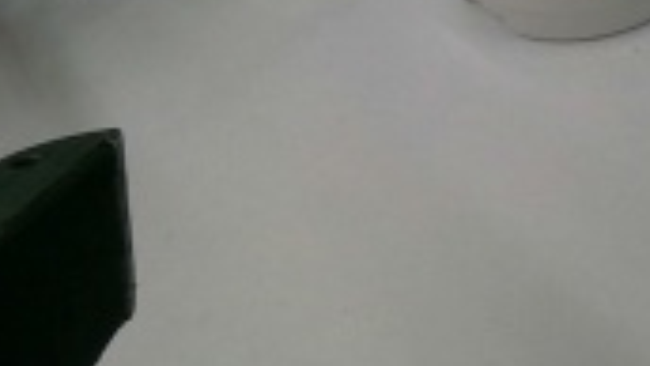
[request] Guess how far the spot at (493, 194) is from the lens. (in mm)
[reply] 252 millimeters
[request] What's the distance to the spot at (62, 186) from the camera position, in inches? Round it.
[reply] 3 inches
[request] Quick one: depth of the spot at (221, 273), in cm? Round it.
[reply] 28 centimeters
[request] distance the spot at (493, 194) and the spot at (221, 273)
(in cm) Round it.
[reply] 9 centimeters
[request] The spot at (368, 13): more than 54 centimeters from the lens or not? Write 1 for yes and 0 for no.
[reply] 0
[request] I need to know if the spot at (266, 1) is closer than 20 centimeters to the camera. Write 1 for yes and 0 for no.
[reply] 0
